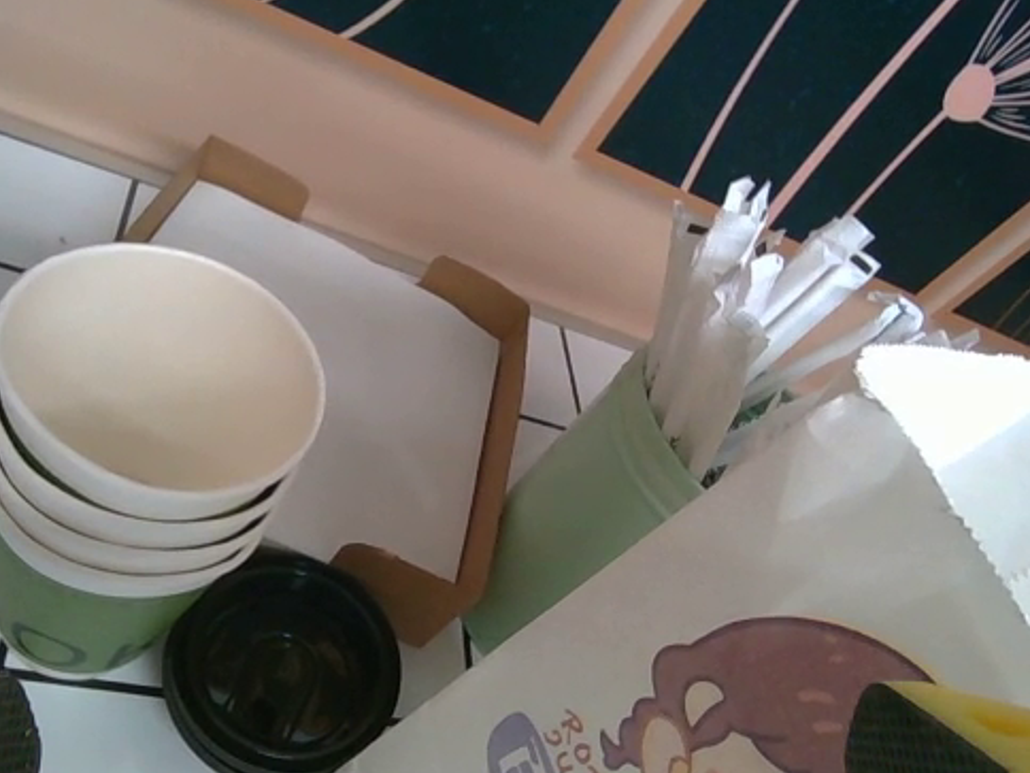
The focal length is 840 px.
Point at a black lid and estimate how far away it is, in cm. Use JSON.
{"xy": [286, 659], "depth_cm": 33.6}
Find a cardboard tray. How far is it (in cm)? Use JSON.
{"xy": [422, 601], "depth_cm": 36.2}
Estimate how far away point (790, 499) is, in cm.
15.1
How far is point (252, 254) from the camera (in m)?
0.453
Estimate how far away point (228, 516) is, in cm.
22.5
